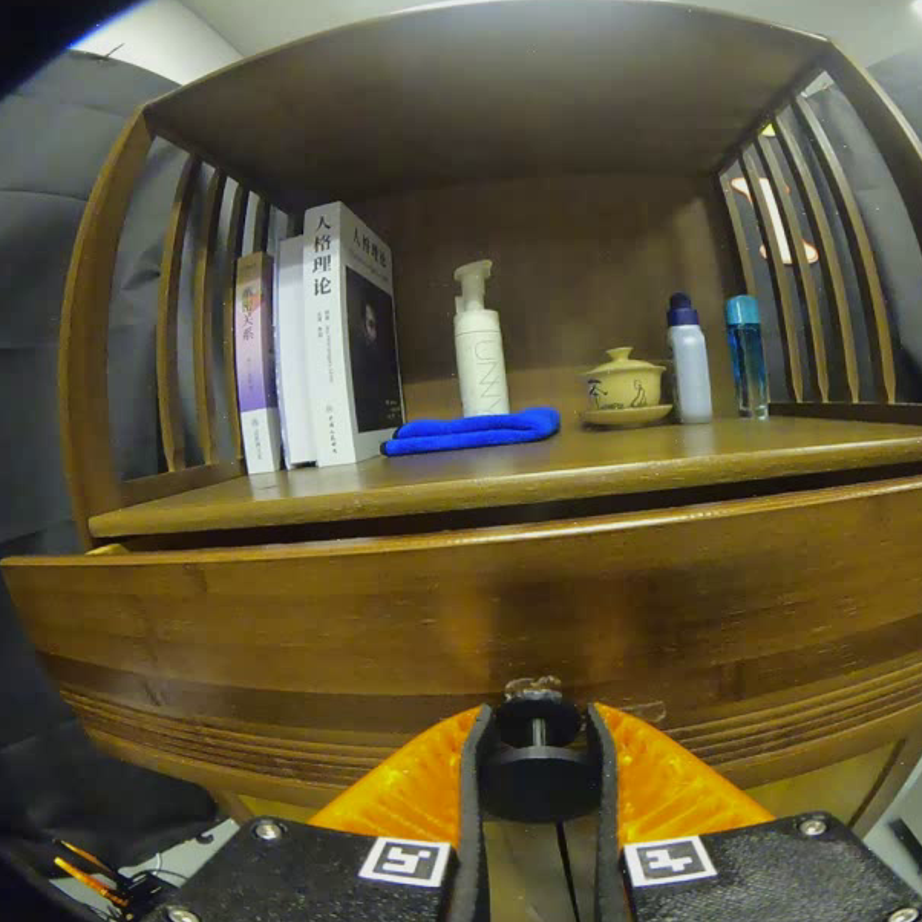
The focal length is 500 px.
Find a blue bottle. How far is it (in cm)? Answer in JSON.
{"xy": [748, 354], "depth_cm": 43.8}
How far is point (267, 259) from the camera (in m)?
0.362
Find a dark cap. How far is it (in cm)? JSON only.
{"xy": [683, 311], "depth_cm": 41.4}
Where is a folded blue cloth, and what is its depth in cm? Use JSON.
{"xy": [472, 431], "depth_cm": 40.0}
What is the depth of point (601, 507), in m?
0.214
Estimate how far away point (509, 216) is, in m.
0.490
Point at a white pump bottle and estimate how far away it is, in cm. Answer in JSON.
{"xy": [480, 349], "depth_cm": 42.9}
